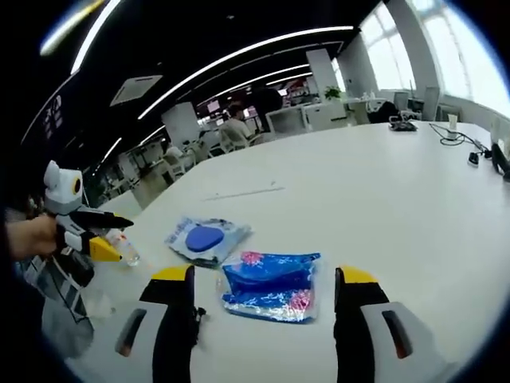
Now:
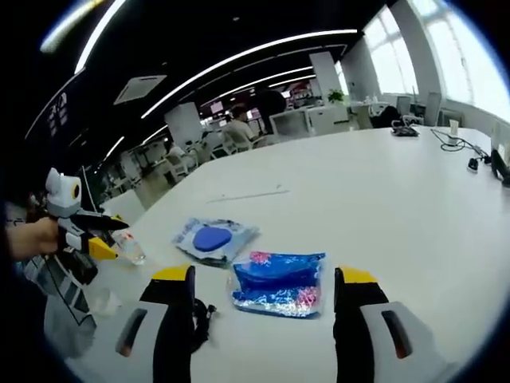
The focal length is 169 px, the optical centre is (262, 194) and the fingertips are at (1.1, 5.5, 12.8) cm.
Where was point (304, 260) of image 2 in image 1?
[297, 261]
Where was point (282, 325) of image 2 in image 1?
[275, 329]
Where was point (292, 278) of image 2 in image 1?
[284, 281]
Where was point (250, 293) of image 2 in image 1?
[241, 296]
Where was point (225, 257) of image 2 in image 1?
[215, 258]
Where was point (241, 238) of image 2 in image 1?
[233, 238]
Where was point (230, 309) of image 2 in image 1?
[221, 313]
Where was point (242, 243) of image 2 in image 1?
[234, 243]
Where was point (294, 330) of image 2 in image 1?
[288, 334]
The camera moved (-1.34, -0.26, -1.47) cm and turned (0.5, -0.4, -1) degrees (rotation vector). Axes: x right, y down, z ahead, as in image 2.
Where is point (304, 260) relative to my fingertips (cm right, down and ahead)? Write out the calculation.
In image 1: (297, 261)
Lens distortion: small
Without the rotation = (297, 261) rotated by (-0.5, 0.4, 1) degrees = (297, 263)
Parallax in x = 297 - 304 = -7 px, too small to triangulate
Depth ~ 24.7 cm
Right of the camera ~ 6.6 cm
Down from the camera ~ 10.4 cm
Offset = (right, down, depth) - fingertips = (6.6, 10.4, 24.7) - (1.1, 5.5, 12.8) = (5.5, 4.9, 11.9) cm
Between the fingers? no
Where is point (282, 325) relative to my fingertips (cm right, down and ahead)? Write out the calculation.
In image 1: (275, 329)
Lens distortion: too large to triangulate
Depth ~ 17.0 cm
Right of the camera ~ 2.6 cm
Down from the camera ~ 17.0 cm
Offset = (right, down, depth) - fingertips = (2.6, 17.0, 17.0) - (1.1, 5.5, 12.8) = (1.5, 11.5, 4.2) cm
Between the fingers? no
